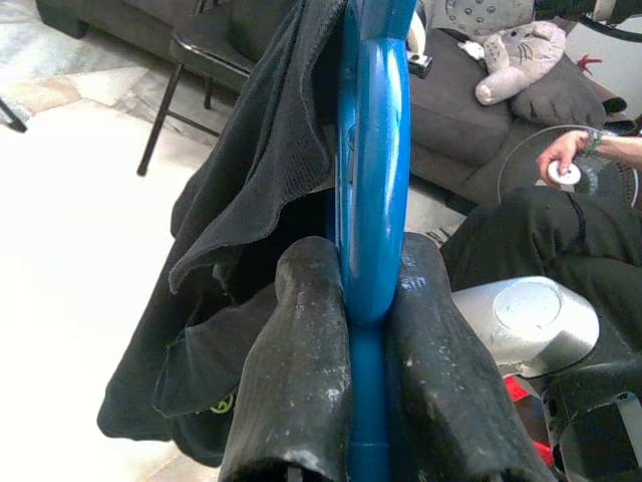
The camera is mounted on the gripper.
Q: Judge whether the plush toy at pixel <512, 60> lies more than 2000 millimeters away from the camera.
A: No.
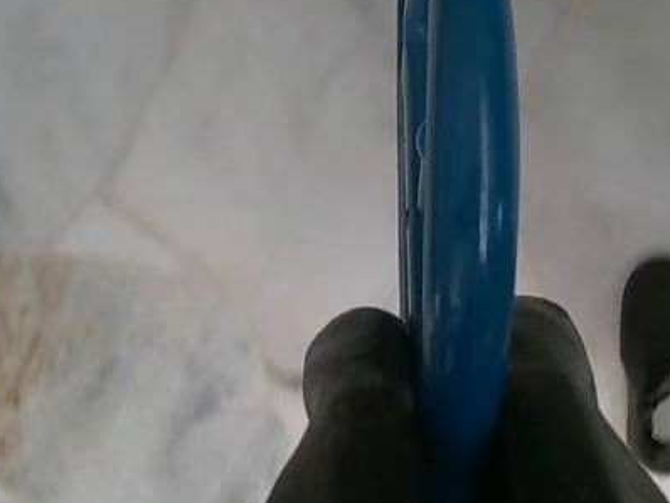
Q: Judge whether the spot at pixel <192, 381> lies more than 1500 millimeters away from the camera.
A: No.
